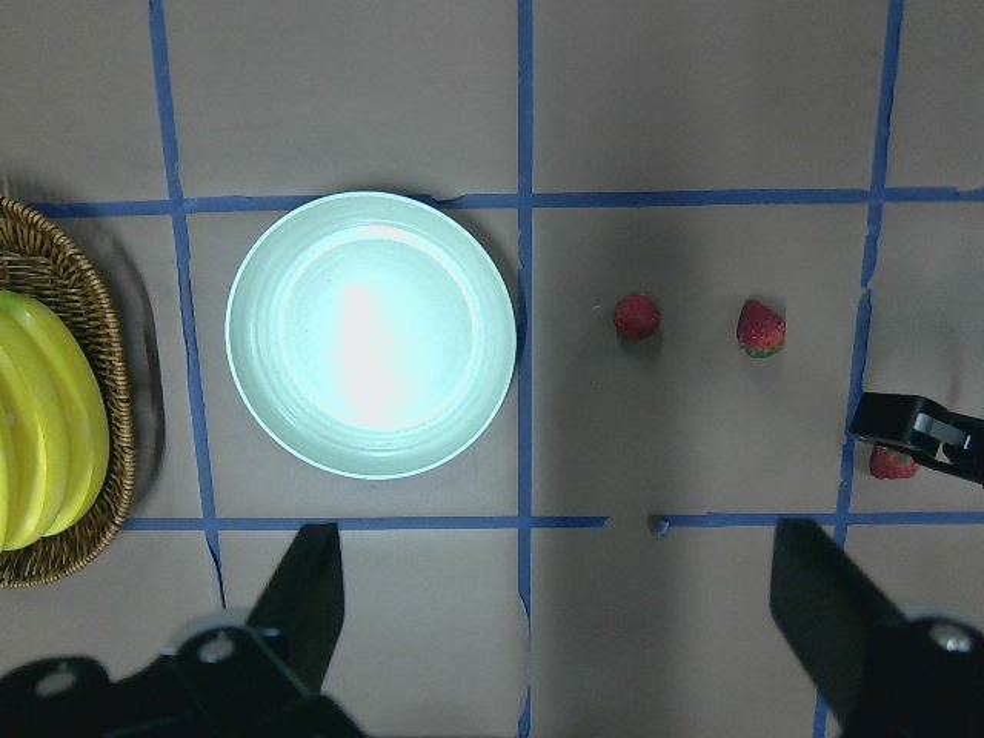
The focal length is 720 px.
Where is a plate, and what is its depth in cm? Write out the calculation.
Pixel: (371, 322)
Opposite edges: (226, 335), (515, 335)
Span in pixels = 515 - 226 = 289 px
Physical span: about 19.5 cm
Depth = focal length * physical span / span in pixels = 720 * 19.5 / 289 = 48.6 cm
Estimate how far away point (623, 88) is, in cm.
46.8
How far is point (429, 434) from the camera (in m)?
0.51
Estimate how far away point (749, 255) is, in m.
0.49
